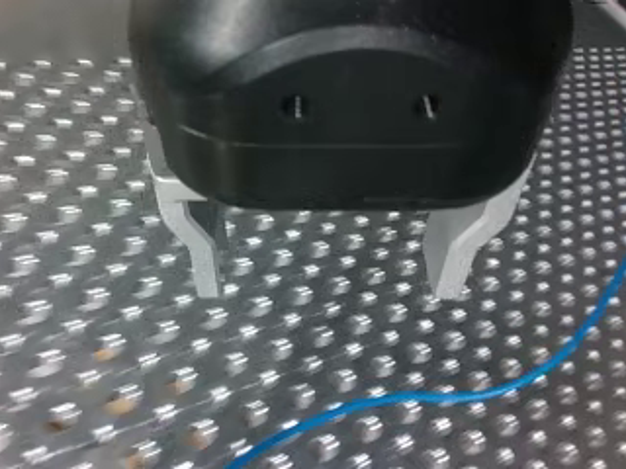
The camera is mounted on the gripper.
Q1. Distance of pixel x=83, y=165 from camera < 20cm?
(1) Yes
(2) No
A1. (2) No

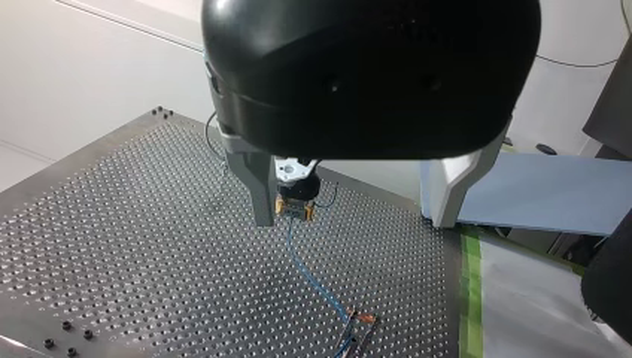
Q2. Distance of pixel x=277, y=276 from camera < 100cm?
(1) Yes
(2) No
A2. (1) Yes

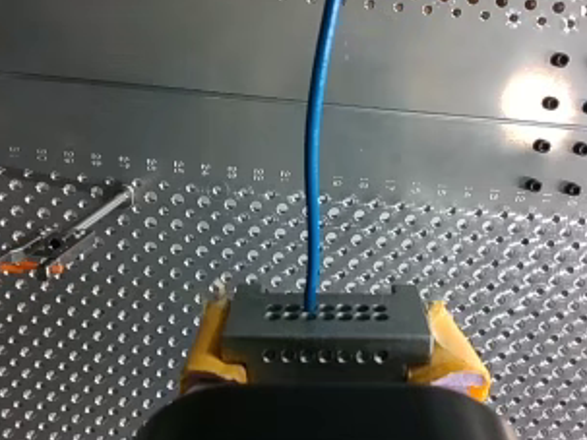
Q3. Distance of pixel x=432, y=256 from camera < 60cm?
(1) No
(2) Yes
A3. (2) Yes

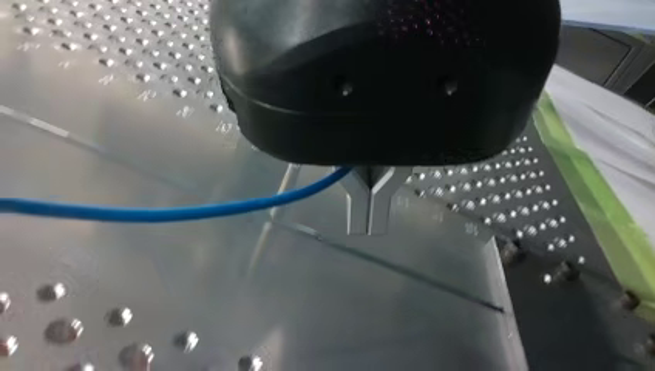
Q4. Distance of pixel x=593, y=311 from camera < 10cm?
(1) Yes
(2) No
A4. (2) No

